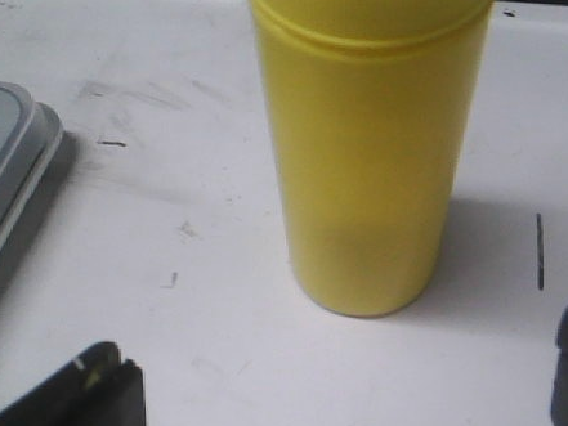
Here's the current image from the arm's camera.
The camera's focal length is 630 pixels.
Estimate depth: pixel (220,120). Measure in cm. It's 32.6 cm away.
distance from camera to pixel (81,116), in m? Roughly 0.334 m.
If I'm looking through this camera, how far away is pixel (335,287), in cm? The depth is 24.1 cm.
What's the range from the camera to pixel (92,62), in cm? Roughly 35.6 cm.
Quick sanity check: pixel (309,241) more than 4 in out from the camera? Yes
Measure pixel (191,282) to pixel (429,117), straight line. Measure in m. Just about 0.147 m.
